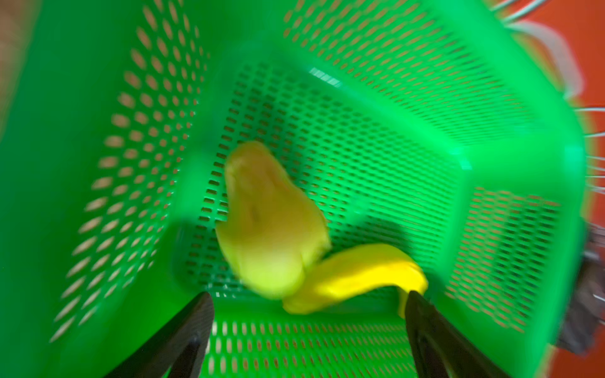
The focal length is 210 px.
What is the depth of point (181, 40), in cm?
10.8
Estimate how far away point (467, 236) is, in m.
0.266
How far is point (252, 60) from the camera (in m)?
0.159
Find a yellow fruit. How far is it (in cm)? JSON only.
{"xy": [368, 266], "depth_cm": 18.4}
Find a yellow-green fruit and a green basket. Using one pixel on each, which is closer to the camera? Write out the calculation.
Yellow-green fruit: pixel (274, 239), depth ≈ 13.2 cm
Green basket: pixel (410, 118), depth ≈ 22.3 cm
Compare the depths: 13.2 < 22.3
Answer: yellow-green fruit
